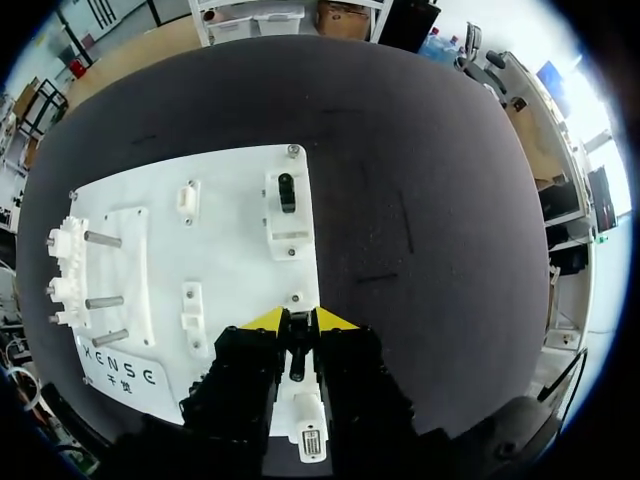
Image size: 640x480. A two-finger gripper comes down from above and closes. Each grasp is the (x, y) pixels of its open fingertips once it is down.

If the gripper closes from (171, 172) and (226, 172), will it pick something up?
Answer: No

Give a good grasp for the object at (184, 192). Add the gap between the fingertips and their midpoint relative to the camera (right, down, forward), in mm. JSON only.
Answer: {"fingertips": [[172, 203], [207, 201]], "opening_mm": 33, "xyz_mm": [-92, -24, 144]}

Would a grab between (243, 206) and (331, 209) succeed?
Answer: Yes

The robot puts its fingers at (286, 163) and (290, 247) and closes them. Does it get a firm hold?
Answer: Yes

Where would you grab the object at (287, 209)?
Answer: [[251, 176], [325, 233]]

